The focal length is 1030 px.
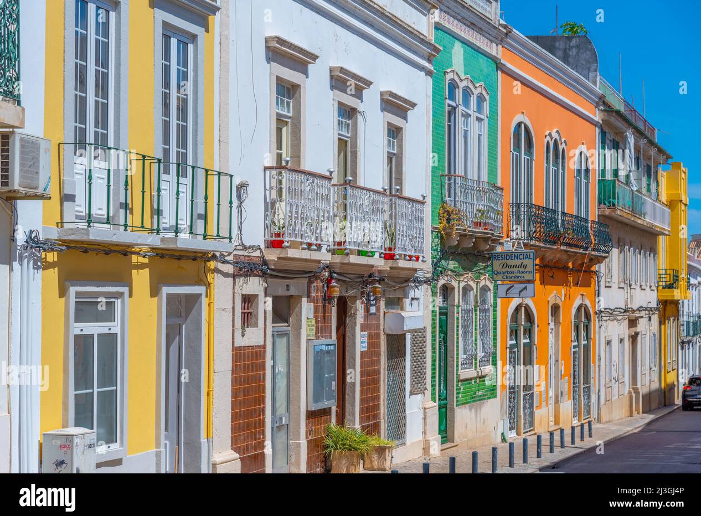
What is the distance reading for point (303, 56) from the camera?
14.7m

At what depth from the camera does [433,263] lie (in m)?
19.6

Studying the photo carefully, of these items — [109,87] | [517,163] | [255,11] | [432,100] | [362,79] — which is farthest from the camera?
[517,163]

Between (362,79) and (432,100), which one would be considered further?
(432,100)

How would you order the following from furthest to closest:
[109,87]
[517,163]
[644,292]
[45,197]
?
[644,292] → [517,163] → [109,87] → [45,197]

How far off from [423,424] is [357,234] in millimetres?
5243

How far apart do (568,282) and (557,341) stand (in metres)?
1.93

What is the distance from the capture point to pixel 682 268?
4736 centimetres

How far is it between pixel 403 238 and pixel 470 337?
5007mm

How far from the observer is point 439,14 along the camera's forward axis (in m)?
20.2

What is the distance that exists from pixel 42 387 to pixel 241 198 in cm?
435

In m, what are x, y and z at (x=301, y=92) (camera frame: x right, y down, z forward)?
(-0.70, -2.37, 14.73)

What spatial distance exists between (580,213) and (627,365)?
879cm

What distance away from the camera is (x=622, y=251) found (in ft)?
116

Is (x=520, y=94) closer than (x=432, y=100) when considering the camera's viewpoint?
No

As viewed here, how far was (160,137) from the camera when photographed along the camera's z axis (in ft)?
37.8

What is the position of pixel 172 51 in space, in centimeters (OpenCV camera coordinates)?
(-205, -237, 1182)

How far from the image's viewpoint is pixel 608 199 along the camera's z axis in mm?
31632

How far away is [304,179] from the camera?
1407cm

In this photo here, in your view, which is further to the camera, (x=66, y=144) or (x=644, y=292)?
(x=644, y=292)

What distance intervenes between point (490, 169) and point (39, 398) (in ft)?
48.8

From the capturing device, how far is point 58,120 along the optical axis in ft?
32.2

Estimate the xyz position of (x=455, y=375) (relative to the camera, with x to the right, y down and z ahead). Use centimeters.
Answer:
(212, 236, 2069)
